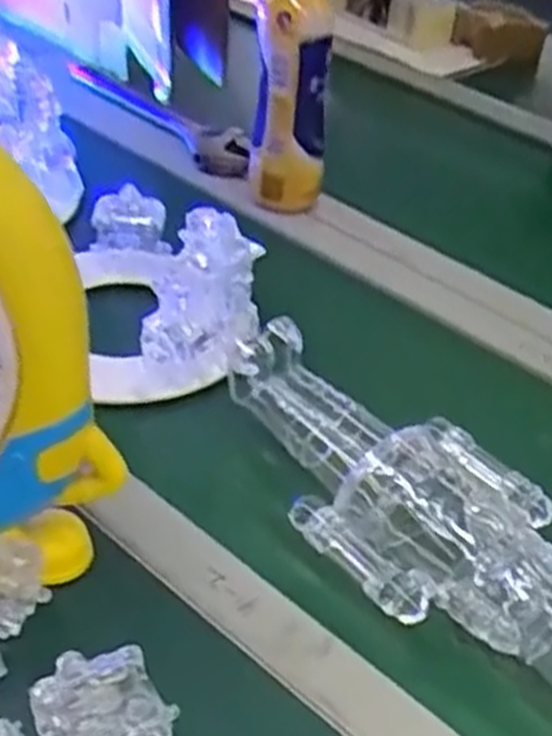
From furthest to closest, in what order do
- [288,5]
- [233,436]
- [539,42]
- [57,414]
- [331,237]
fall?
1. [539,42]
2. [331,237]
3. [288,5]
4. [233,436]
5. [57,414]

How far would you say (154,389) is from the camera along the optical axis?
2.150 ft

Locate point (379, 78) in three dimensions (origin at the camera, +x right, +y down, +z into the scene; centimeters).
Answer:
(11.3, -31.4, 106.8)

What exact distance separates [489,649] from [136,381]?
0.301 m

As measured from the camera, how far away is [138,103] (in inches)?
40.91

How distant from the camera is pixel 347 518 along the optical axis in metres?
0.535

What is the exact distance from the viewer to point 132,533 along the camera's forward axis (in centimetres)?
54.5

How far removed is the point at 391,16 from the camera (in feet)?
3.969

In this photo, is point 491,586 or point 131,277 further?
point 131,277

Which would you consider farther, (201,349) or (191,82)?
(191,82)

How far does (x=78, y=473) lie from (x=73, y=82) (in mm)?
683

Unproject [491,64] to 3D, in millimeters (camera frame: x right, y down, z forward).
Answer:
(267, -372, 1203)

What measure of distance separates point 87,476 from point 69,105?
26.81 inches

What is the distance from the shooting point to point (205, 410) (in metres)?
0.663

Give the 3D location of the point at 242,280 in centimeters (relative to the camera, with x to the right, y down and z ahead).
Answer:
(-2.2, -5.9, 65.5)

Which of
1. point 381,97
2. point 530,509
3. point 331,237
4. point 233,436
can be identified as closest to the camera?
point 530,509

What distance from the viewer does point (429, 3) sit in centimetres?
120.7

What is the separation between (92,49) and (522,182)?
1.635ft

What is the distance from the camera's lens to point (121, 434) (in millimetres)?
664

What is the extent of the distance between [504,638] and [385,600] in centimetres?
6.6

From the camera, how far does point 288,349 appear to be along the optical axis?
1.980ft

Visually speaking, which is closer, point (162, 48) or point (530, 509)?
point (530, 509)

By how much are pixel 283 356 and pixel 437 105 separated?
582mm
